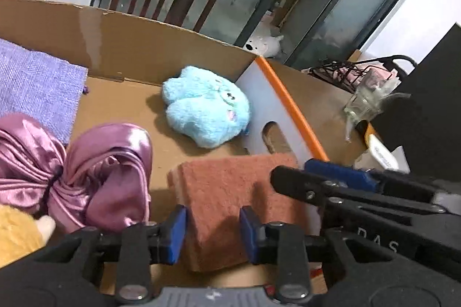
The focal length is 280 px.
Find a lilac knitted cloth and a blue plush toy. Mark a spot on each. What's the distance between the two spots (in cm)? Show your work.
Lilac knitted cloth: pixel (2, 79), depth ~ 15.2 cm
Blue plush toy: pixel (206, 110), depth ~ 24.3 cm
Difference across the image ~ 14.9 cm
Depth difference = 24.3 - 15.2 = 9.1 cm
Straight-line distance = sqrt(difference across the image**2 + depth difference**2) = sqrt(14.9**2 + 9.1**2) = 17.5 cm
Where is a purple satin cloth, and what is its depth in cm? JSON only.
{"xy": [68, 171], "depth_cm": 13.0}
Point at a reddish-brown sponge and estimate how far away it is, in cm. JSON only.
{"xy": [234, 193], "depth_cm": 16.2}
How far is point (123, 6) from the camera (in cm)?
99.3
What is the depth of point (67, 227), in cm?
12.1
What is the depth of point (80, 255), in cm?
7.4
